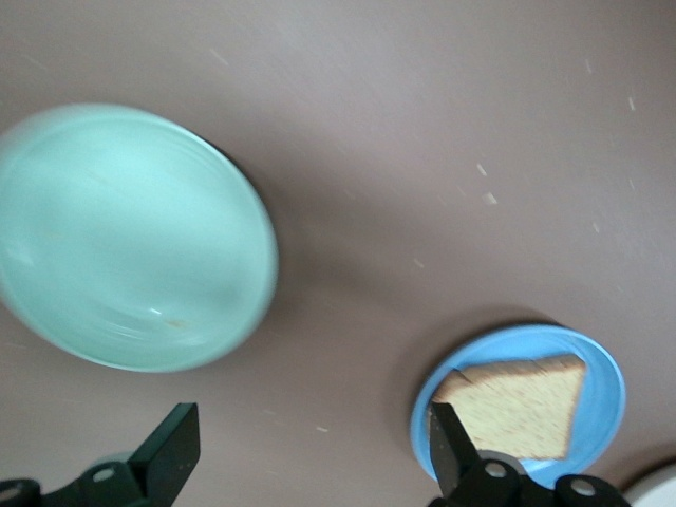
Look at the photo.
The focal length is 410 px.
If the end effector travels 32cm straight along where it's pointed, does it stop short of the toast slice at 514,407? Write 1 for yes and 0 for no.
0
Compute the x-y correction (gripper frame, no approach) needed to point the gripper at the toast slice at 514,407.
Shift 15.9cm right and 8.3cm down.
